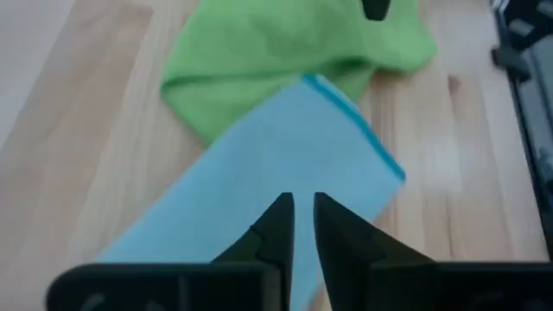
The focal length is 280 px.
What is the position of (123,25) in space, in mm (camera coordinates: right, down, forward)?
(-109, -93, 193)

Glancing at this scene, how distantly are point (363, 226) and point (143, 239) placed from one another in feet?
0.410

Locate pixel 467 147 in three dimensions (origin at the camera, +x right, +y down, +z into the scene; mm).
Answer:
(176, -10, 259)

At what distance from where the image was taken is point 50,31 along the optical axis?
0.580 ft

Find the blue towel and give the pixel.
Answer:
(285, 164)

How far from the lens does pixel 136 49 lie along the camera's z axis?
191mm

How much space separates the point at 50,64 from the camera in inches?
6.71

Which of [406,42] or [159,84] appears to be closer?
[159,84]

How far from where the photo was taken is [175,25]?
0.206m

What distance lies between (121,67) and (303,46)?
0.136 metres

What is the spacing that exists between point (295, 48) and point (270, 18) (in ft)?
0.110

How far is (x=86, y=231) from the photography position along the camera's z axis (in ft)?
0.490

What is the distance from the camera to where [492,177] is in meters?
0.256

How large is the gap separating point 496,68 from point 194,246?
368mm

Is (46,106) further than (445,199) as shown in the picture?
No

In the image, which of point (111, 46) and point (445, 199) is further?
point (445, 199)

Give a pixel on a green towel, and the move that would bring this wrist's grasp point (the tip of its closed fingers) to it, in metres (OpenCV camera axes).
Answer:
[285, 52], offset (-0.005, -0.103, 0.112)

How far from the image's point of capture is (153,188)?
167 millimetres

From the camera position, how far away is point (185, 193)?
0.163m
